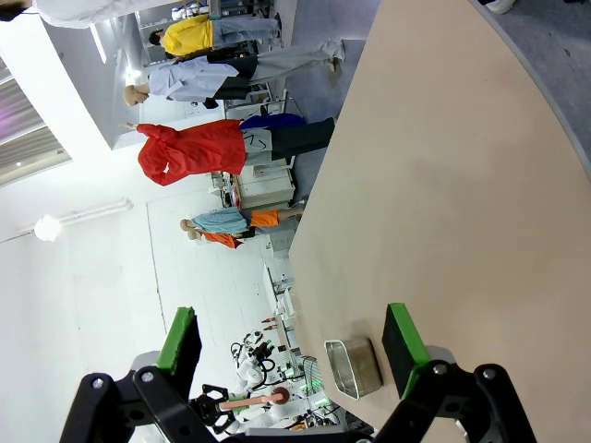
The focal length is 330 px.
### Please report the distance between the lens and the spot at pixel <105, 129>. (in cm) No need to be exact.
The camera sees the spot at pixel <105, 129> at a depth of 333 cm.

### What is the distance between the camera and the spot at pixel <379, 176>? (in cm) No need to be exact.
In camera coordinates, the spot at pixel <379, 176> has a depth of 46 cm.

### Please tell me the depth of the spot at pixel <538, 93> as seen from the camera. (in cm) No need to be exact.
Looking through the camera, the spot at pixel <538, 93> is about 18 cm away.

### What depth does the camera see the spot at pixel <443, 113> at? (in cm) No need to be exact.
Seen from the camera, the spot at pixel <443, 113> lies at a depth of 29 cm.

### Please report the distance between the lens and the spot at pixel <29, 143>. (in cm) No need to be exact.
The camera is separated from the spot at pixel <29, 143> by 329 cm.

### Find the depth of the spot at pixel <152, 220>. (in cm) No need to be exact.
The distance from the camera to the spot at pixel <152, 220> is 479 cm.

